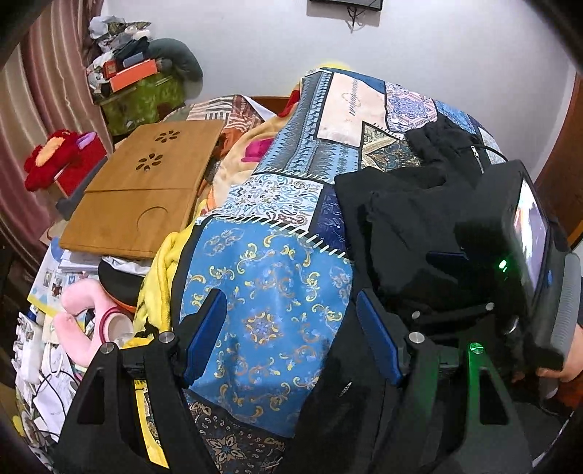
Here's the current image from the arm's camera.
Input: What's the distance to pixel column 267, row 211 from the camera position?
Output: about 9.5 inches
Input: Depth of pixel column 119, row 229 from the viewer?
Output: about 12.7 inches
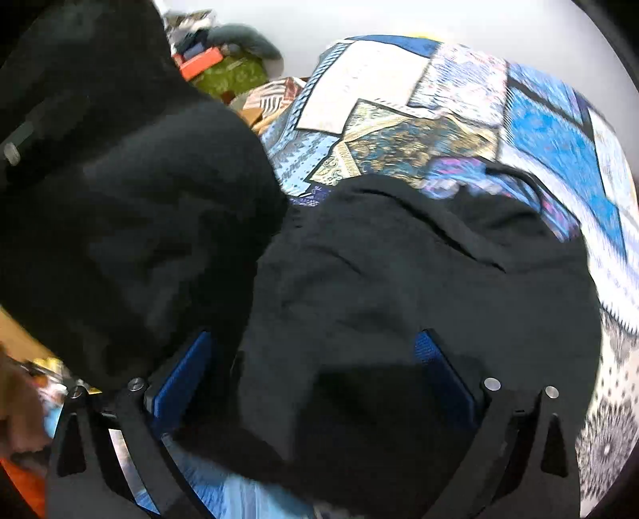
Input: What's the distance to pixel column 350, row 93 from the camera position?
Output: about 13.0 inches
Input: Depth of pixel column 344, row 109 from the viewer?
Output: about 13.0 inches
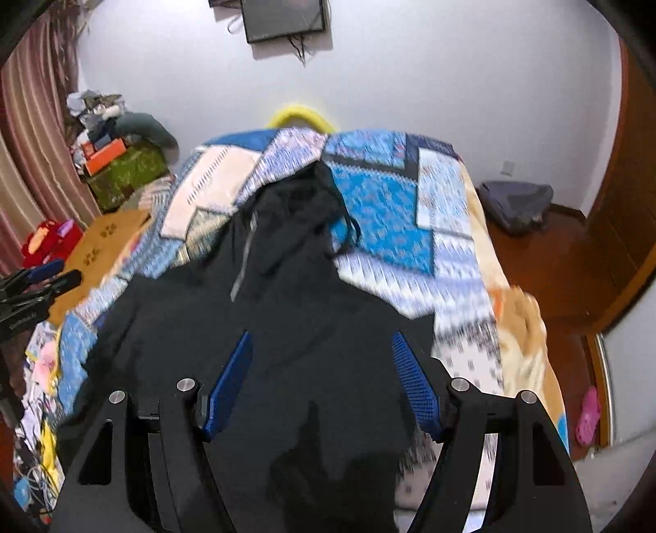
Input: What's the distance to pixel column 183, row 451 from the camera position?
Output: about 1.8 inches
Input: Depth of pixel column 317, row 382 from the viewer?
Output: about 9.2 inches
